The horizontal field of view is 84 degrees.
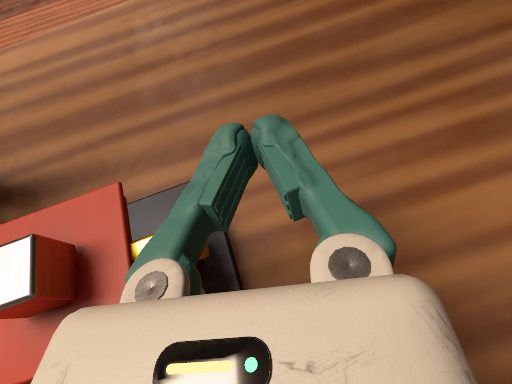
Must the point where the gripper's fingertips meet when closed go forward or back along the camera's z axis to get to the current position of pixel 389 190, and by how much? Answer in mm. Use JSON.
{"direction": "forward", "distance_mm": 62}

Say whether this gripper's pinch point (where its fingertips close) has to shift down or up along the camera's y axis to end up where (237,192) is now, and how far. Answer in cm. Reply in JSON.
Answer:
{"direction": "down", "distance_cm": 2.3}

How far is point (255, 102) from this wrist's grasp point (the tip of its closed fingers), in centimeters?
11.6

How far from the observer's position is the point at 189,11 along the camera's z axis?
28.0cm

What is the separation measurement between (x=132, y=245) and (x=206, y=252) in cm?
3.2

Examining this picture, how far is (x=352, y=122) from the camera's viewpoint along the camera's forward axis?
0.675 feet

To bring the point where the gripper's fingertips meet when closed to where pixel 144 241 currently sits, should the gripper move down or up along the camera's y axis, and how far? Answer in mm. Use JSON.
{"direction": "down", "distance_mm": 44}

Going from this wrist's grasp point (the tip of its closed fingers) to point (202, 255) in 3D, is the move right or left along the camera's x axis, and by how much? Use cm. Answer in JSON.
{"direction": "left", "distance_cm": 2.2}

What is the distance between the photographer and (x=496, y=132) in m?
0.186

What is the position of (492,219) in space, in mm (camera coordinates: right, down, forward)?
(140, 16, 167)

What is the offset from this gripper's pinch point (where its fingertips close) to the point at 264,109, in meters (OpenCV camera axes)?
(0.007, -0.042, 0.101)

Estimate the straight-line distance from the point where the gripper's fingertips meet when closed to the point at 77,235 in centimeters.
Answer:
8.8

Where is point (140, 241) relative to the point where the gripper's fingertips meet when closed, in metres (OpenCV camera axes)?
(-0.049, 0.044, 0.001)

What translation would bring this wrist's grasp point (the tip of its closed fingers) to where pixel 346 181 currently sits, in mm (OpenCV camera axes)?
(61, 15, 69)

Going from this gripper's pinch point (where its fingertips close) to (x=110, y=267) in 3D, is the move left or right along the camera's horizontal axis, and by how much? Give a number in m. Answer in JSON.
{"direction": "left", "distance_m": 0.059}

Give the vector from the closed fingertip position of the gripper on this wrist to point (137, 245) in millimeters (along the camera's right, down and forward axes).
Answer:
(-50, 45, 0)

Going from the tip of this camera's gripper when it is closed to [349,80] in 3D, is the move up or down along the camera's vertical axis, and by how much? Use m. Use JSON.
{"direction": "up", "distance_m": 0.064}

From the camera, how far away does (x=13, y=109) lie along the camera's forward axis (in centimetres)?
26.6
